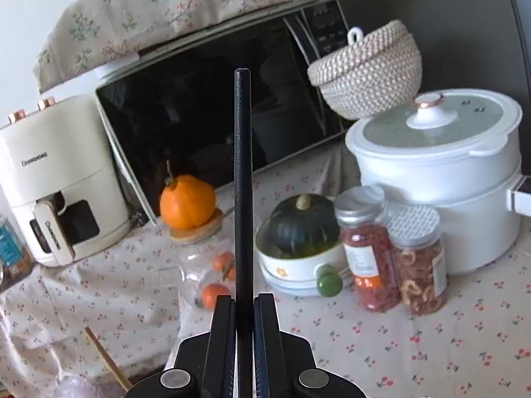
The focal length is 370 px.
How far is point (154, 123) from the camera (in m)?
0.58
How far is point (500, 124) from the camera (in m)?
0.33
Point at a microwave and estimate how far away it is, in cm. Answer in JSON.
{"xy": [168, 105], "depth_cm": 57.4}
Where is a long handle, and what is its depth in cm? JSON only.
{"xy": [243, 139], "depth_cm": 11.4}
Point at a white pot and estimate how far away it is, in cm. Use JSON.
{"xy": [446, 150], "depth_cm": 33.3}
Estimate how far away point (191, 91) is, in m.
0.58
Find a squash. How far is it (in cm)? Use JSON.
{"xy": [187, 203], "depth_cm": 49.6}
